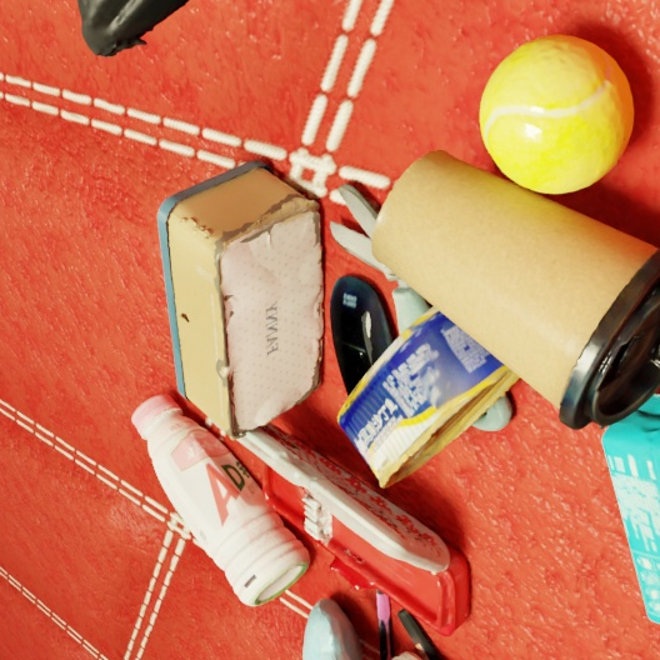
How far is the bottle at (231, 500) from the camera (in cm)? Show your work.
Endpoints: (144, 401), (284, 591)
Physical size ≈ 19.9 cm
Size in pixels = √((284 - 144)² + (591 - 401)²) = 236 px
Focal length ≈ 1150 px
Distance = focal length · physical size / size in pixels = 1150 · 19.9 / 236 = 97.0 cm
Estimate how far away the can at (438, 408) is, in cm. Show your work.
Endpoints: (359, 452), (477, 341)
Physical size ≈ 8.8 cm
Size in pixels = √((477 - 359)² + (452 - 341)²) = 162 px
Distance = focal length · physical size / size in pixels = 1150 · 8.8 / 162 = 62.5 cm
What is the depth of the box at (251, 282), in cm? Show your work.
Endpoints: (233, 168), (265, 425)
Physical size ≈ 16.8 cm
Size in pixels = √((265 - 233)² + (425 - 168)²) = 259 px
Distance = focal length · physical size / size in pixels = 1150 · 16.8 / 259 = 74.6 cm
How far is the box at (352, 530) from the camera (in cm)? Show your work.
Endpoints: (235, 441), (468, 611)
Physical size ≈ 20.5 cm
Size in pixels = √((468 - 235)² + (611 - 441)²) = 288 px
Distance = focal length · physical size / size in pixels = 1150 · 20.5 / 288 = 81.9 cm
